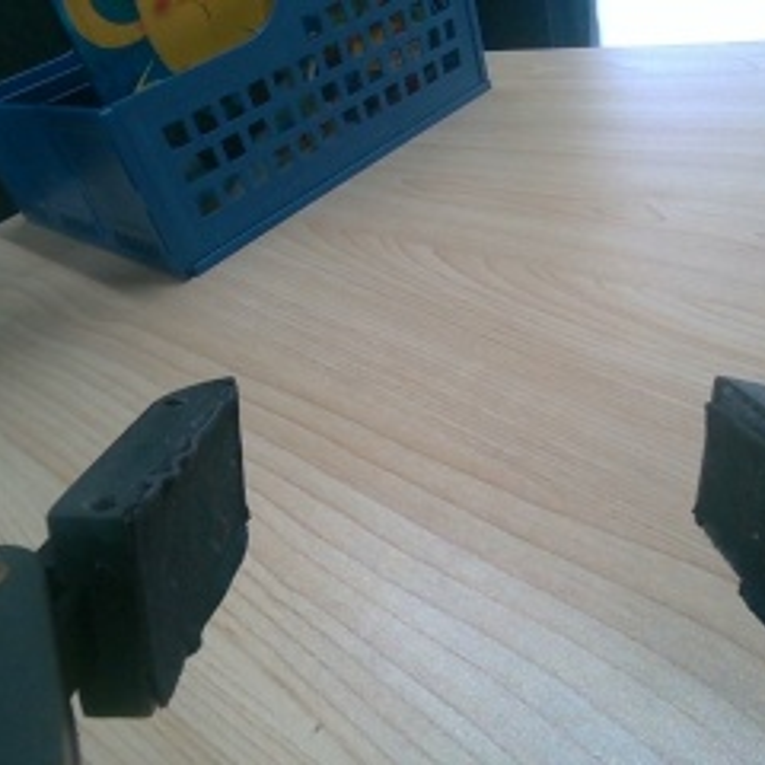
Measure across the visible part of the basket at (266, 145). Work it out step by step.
Real size: about 34.3 cm
Edge pixels: (11, 195), (487, 76)
Apparent size = sqrt((487 - 11)^2 + (195 - 76)^2) = 491 px
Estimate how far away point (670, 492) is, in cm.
18.0
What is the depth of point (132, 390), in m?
0.290
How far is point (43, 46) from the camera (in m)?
1.120
